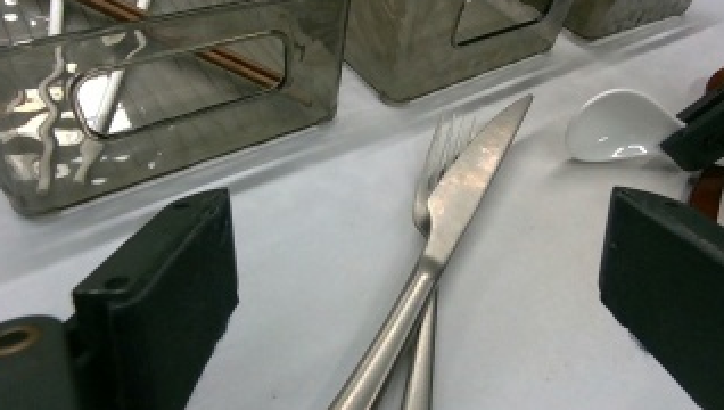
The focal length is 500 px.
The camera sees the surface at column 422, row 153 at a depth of 25.6 cm.
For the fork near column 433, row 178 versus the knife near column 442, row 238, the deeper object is the fork.
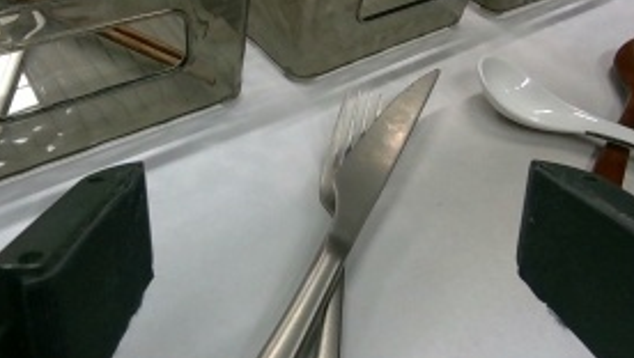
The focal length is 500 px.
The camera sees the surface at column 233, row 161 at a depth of 23.2 cm.
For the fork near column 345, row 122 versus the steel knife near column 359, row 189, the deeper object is the fork.
